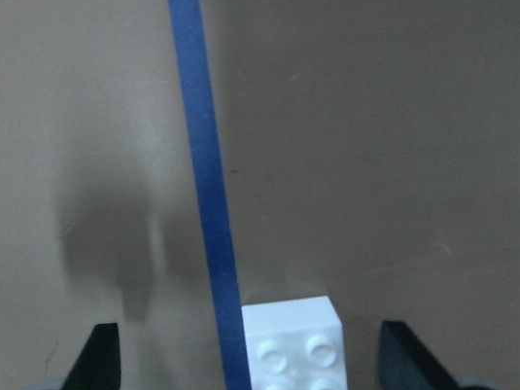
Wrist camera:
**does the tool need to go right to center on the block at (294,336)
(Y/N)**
Y.

